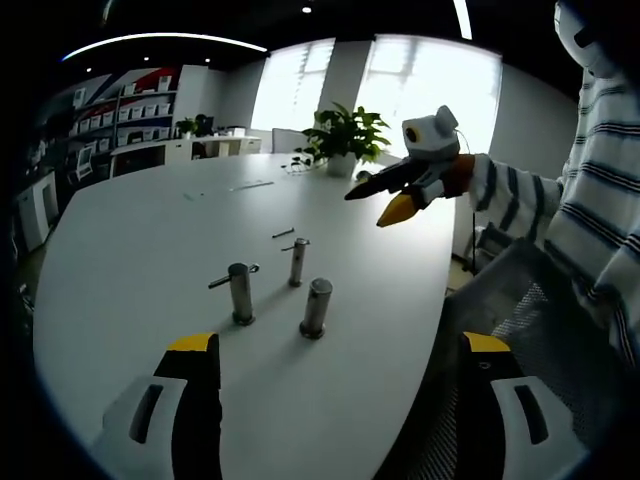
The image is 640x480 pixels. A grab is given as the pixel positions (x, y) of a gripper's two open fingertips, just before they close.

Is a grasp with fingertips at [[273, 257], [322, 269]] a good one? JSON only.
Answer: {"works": true}

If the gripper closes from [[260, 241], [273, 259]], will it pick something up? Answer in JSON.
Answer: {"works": false, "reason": "misses"}

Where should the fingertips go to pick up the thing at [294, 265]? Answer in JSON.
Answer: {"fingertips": [[284, 272], [310, 254]]}

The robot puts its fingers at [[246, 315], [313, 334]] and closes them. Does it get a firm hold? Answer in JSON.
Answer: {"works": false, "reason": "misses"}

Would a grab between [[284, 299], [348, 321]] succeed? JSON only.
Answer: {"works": true}

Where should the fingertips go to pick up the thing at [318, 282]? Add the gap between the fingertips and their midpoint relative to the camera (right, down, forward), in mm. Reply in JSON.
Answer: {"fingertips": [[286, 299], [347, 315]], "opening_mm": 60, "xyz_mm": [-18, 60, 195]}

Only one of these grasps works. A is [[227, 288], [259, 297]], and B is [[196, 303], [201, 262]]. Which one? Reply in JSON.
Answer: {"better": "A", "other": "misses"}

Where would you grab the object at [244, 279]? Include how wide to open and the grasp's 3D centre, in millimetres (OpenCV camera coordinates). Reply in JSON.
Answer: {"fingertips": [[202, 302], [270, 288]], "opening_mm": 70, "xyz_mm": [-94, 48, 182]}

